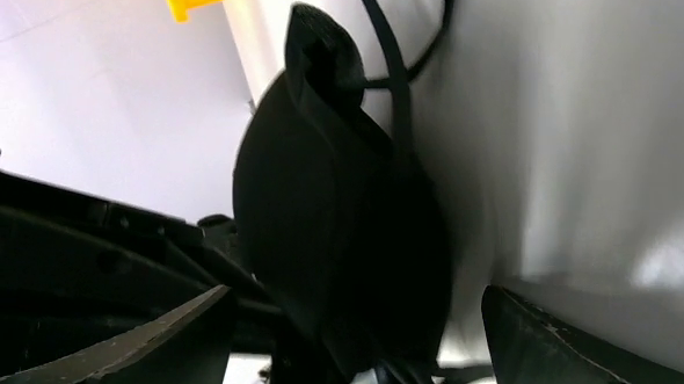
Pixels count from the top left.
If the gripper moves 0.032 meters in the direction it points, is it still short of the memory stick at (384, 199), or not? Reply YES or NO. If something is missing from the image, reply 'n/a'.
n/a
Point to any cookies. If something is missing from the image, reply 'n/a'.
n/a
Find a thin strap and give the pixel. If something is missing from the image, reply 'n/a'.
(383, 31)
